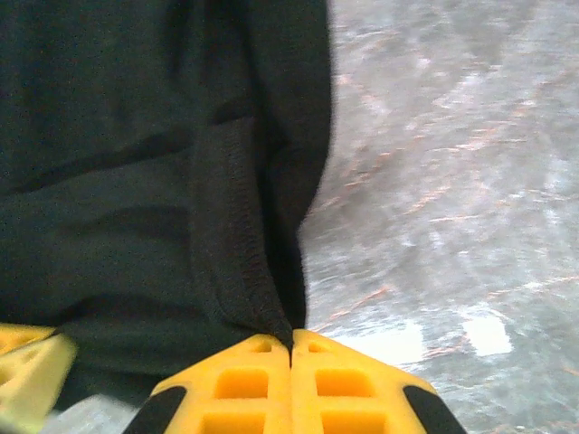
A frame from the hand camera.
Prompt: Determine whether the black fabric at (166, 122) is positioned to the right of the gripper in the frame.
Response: No.

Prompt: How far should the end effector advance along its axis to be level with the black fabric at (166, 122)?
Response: About 0.107 m along the axis.

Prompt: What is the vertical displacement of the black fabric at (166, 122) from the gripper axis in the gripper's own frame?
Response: Jog 0.037 m up.

